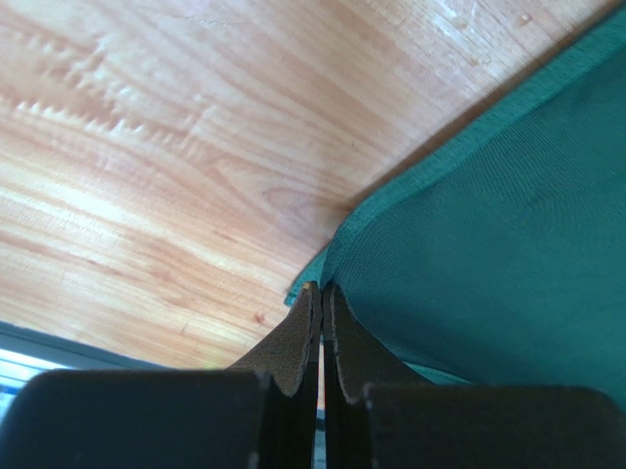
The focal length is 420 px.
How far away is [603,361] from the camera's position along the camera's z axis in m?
0.21

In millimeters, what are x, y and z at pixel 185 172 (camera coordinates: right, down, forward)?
(-40, -20, 136)

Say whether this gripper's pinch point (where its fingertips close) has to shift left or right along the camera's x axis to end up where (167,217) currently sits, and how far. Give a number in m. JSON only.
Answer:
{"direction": "left", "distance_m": 0.056}

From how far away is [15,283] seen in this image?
19.2 centimetres

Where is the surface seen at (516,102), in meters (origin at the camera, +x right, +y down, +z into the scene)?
(0.054, -0.035, 0.110)

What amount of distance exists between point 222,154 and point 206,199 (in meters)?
0.02

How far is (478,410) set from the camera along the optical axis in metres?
0.03

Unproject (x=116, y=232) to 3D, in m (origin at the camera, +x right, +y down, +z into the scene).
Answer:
(-0.074, -0.001, 0.160)

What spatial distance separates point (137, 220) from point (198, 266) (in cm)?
3.2

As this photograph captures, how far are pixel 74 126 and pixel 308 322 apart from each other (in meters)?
0.09

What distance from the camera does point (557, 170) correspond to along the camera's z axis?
4.97 inches

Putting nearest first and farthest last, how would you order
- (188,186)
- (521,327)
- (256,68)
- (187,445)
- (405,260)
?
(187,445)
(256,68)
(188,186)
(405,260)
(521,327)

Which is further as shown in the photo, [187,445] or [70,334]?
[70,334]

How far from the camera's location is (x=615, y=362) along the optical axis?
214 millimetres

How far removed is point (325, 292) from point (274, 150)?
0.05 meters

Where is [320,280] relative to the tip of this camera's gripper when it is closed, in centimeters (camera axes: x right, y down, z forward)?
(-0.1, -0.2, 2.3)

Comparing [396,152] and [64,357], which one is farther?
[64,357]

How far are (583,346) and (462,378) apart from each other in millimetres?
65

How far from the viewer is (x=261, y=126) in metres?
0.12

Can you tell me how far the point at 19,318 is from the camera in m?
0.22

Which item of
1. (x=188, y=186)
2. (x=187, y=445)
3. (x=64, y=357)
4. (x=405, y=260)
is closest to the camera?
(x=187, y=445)

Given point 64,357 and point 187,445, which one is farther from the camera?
point 64,357

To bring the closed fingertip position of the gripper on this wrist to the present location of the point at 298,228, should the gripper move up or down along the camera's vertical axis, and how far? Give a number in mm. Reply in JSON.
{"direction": "up", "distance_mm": 22}

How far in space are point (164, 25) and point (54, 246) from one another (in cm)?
11.1

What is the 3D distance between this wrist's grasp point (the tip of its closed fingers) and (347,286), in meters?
0.03

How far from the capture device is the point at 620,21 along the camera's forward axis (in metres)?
0.09

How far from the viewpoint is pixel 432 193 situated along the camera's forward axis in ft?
0.45
